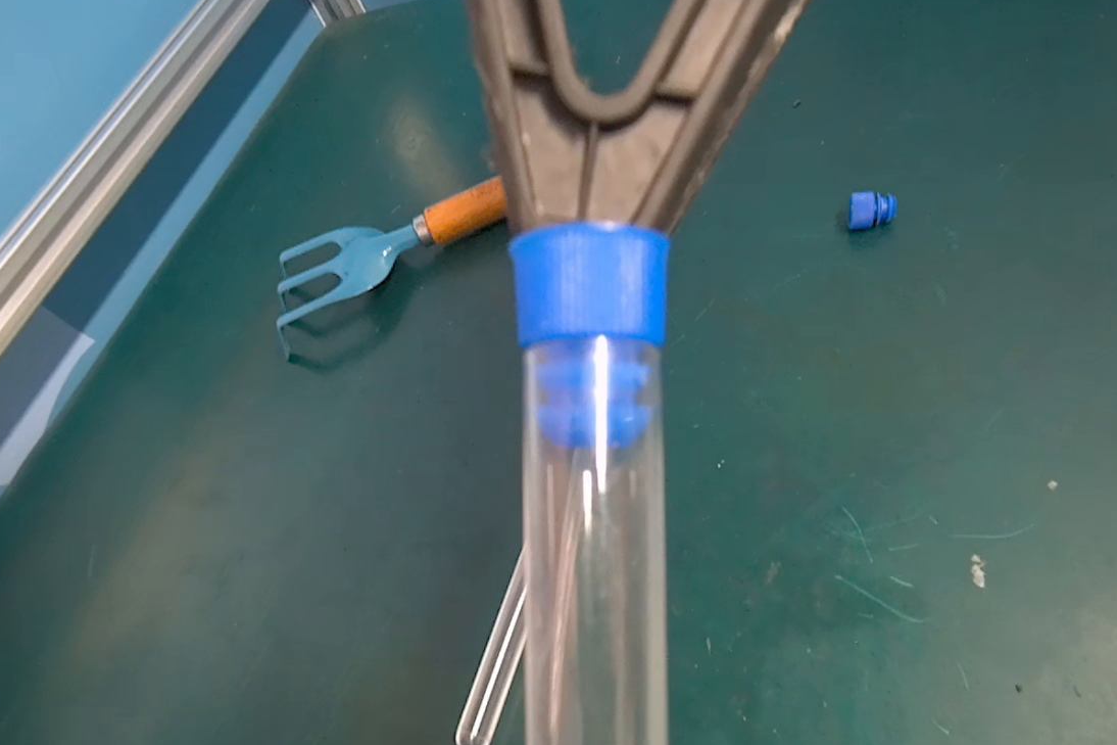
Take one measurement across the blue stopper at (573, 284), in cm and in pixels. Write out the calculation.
True size ≈ 1.5 cm
Edges: (515, 286), (664, 283)
Apparent size = √((664 - 515)² + (286 - 283)²) = 149 px
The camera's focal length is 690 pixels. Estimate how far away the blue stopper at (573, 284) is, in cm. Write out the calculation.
Distance = focal length · true size / apparent size = 690 · 1.5 / 149 = 6.9 cm
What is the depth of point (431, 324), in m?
0.394
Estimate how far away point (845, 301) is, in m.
0.313
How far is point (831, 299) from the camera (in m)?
0.317
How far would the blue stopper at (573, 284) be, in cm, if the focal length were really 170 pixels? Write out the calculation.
Distance = focal length · true size / apparent size = 170 · 1.5 / 149 = 1.7 cm
